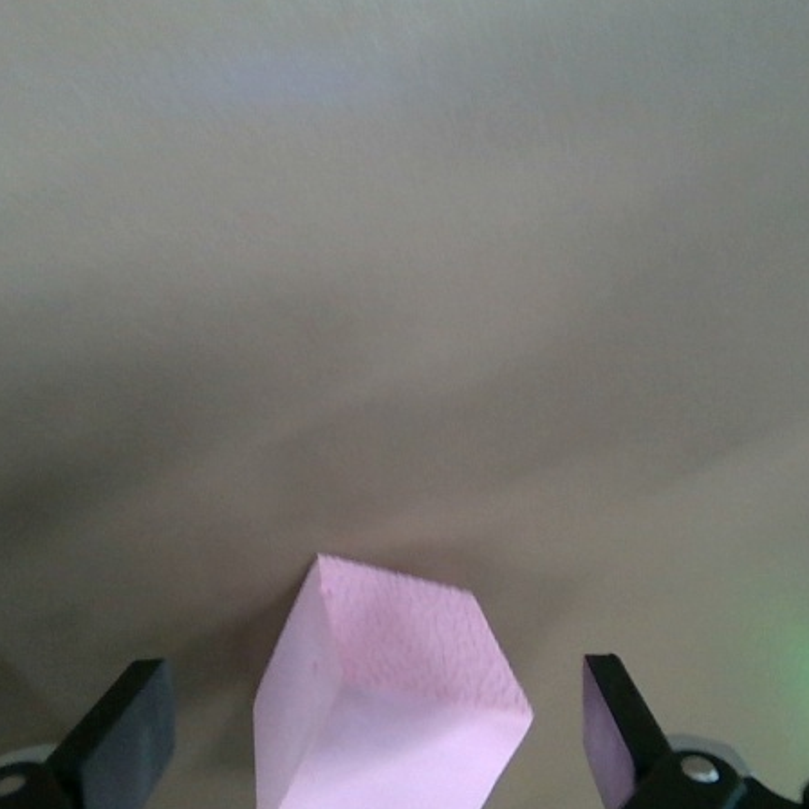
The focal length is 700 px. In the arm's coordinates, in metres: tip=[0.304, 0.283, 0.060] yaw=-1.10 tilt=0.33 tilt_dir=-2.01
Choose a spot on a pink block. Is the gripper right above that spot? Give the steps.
Pink block: pixel (387, 717)
Spot straight below the gripper: (349, 526)
Gap right in the picture ≈ 0.002 m
Gap up in the picture ≈ -0.021 m
Picture right, in the arm's axes = (cos(yaw), sin(yaw)) = (cos(-1.10), sin(-1.10)) = (0.454, -0.891)
Picture up, in the arm's axes = (-sin(yaw), cos(yaw)) = (0.891, 0.454)
Move = gap right * picture right + gap up * picture up = 0.002 * (0.454, -0.891) + (-0.021) * (0.891, 0.454) = (-0.018, -0.011) m
Goal = tip + move = (0.304, 0.283) + (-0.018, -0.011) = (0.286, 0.272) m
Length of the move = sqrt((-0.018)^2 + (-0.011)^2) = 0.021 m
Lined up (within 0.02 m)? 0.021 >= 0.02, so no
